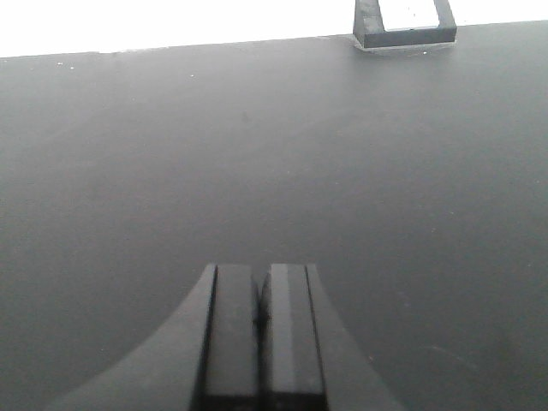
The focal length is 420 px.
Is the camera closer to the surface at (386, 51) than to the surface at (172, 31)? yes
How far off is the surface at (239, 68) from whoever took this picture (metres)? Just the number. 0.688
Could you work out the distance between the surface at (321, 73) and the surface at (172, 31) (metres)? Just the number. 0.323
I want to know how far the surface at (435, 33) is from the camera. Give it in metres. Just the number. 0.699
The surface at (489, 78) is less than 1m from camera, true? yes
